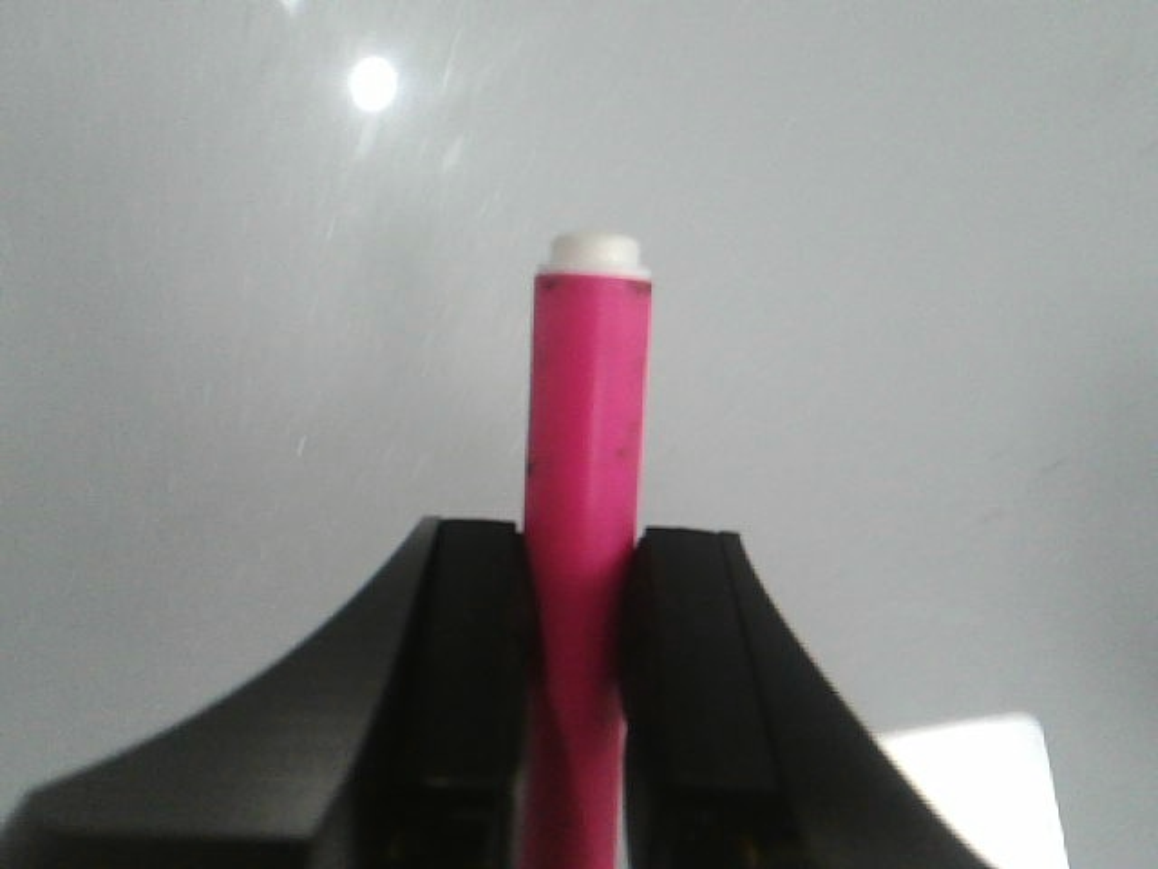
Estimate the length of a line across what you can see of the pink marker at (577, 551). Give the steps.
Real size ≈ 1.2 cm
Opposite edges: (529, 549), (630, 554)
Size in the image = √((630 - 529)² + (554 - 549)²) = 101 px
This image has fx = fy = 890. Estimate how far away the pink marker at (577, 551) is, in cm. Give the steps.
Distance from the camera = focal length · real size / size in the image = 890 · 1.2 / 101 = 10.6 cm
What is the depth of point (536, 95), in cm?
18.9
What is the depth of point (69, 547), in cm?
18.1
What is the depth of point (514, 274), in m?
0.187
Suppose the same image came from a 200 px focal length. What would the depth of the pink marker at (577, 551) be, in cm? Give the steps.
Distance from the camera = focal length · real size / size in the image = 200 · 1.2 / 101 = 2.4 cm
